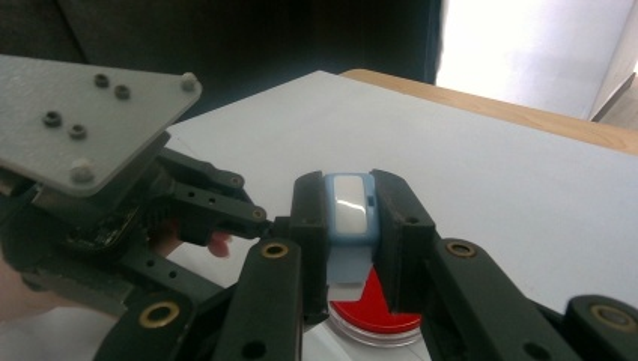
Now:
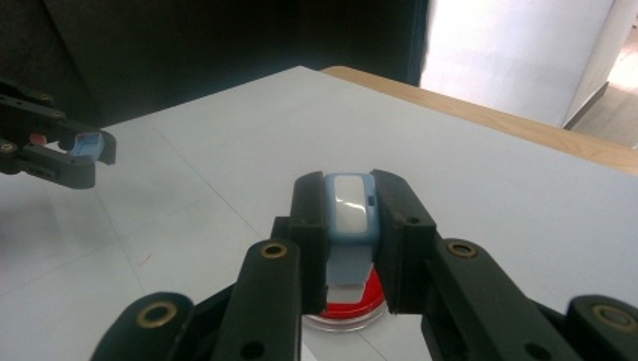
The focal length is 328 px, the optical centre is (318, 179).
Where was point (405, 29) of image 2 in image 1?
[420, 28]
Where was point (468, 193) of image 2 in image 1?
[506, 195]
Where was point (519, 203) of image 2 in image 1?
[563, 205]
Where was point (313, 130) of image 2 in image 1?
[338, 134]
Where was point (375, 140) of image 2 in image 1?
[402, 143]
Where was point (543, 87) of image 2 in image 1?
[567, 81]
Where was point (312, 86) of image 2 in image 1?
[332, 90]
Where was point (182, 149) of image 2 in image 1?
[208, 159]
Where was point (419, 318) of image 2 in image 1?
hidden
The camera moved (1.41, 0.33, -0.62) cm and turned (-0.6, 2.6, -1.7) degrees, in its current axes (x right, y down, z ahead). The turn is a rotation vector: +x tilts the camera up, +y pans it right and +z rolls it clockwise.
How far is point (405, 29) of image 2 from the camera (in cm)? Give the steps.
Match in image 1: (420, 28)
Lens distortion: small
With the camera's turn undone = (420, 28) rotated by (0.6, -2.6, 1.7) degrees = (409, 29)
Shift in x = 409 - 405 = 4 px, too small to triangulate
Estimated depth ≈ 121.0 cm
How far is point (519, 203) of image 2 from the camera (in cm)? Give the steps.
Match in image 1: (563, 205)
Lens distortion: small
With the camera's turn undone = (563, 205) rotated by (0.6, -2.6, 1.7) degrees = (540, 208)
Shift in x = 540 - 519 = 21 px
Pixels from centre = 540 - 318 = 222 px
Depth = (focal length × move right - pixels from centre × move ahead) / shift = (328 × 1.41 - 222 × (-0.62)) / 21 = (462.48 - (-137.64)) / 21 = 600.12 / 21 = 28.6 cm
